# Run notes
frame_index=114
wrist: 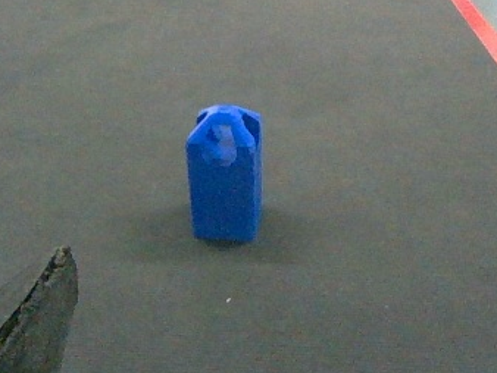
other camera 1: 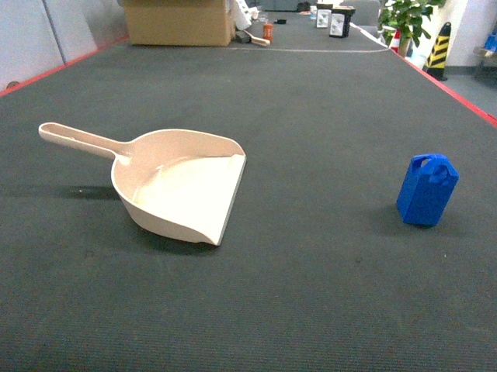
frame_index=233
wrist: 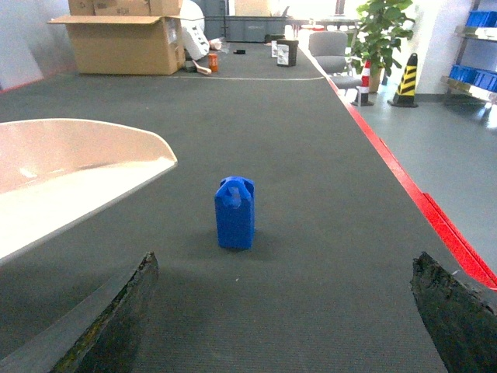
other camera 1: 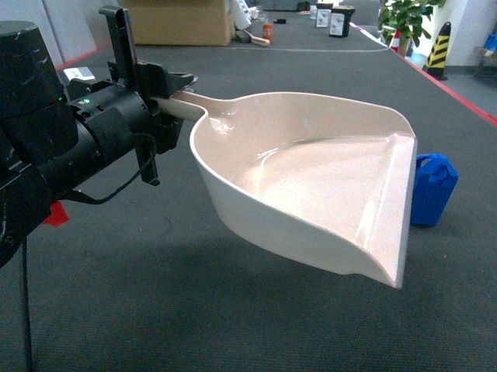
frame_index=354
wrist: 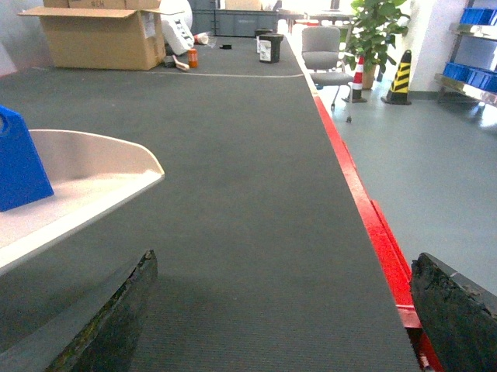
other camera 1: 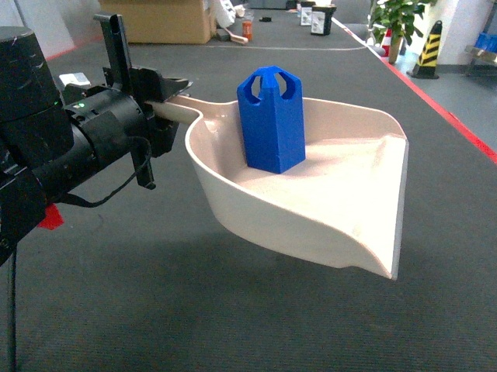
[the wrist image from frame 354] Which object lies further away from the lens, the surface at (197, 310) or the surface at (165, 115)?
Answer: The surface at (165, 115) is the farther one.
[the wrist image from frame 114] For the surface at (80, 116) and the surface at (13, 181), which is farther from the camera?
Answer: The more distant is the surface at (80, 116).
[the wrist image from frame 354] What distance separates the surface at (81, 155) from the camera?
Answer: The depth is 0.333 meters.
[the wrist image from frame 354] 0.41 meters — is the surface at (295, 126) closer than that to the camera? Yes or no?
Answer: no
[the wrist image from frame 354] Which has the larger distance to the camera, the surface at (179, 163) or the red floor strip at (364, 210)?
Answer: The farther one is the surface at (179, 163).
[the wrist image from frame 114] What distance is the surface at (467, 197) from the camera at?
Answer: Approximately 0.474 meters.
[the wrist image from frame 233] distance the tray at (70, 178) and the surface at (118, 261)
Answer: ~0.123 meters
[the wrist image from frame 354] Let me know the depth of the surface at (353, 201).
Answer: I'd estimate 0.535 meters.
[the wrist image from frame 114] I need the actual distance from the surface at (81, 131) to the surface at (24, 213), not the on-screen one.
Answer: Best guess: 0.126 meters.
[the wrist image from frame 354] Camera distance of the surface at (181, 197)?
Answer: Somewhere near 0.536 meters.
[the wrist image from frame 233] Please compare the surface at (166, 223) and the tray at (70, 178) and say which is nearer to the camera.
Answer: The tray at (70, 178) is in front.
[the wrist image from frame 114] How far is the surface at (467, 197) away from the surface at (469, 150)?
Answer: ~0.077 meters
